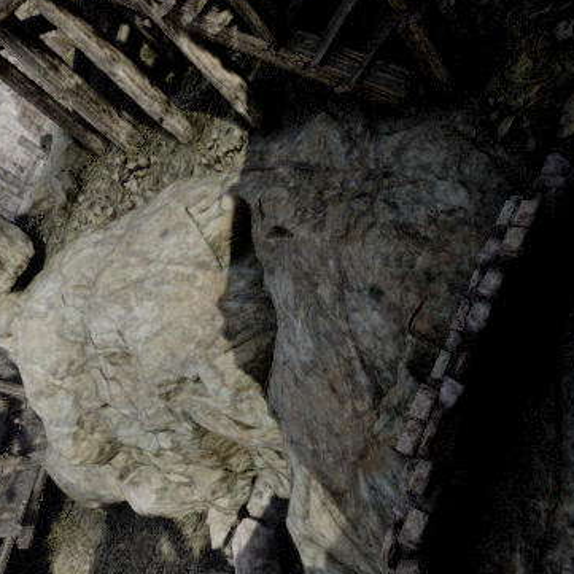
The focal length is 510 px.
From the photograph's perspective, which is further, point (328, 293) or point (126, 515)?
point (126, 515)

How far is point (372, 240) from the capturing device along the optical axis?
513 cm

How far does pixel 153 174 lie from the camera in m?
10.5

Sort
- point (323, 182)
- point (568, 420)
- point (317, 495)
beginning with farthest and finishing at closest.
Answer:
1. point (323, 182)
2. point (317, 495)
3. point (568, 420)

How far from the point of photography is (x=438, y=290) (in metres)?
4.26

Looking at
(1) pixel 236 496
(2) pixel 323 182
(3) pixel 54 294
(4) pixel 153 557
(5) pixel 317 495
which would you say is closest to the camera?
(5) pixel 317 495

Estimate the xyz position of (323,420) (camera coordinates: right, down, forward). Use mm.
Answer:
(421, 1496, 5527)

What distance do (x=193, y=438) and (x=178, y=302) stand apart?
2550 millimetres

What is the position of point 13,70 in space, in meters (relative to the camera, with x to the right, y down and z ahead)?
(-5.61, -4.45, 12.40)

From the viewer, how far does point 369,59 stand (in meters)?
5.94

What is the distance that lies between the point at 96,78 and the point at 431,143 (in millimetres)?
10038

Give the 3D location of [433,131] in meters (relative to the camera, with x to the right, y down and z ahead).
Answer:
(1.61, -1.66, 5.54)

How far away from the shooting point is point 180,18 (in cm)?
694

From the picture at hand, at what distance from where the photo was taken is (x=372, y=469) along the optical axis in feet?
15.6

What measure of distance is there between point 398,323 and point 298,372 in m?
1.77

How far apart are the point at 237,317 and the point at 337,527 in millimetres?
3860

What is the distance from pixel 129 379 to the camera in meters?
10.1

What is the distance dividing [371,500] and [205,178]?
621cm

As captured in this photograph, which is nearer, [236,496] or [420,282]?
[420,282]

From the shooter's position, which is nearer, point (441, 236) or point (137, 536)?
point (441, 236)

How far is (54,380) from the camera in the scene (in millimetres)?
11297

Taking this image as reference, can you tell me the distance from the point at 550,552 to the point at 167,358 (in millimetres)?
7098

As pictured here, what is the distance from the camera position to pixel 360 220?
18.0 feet
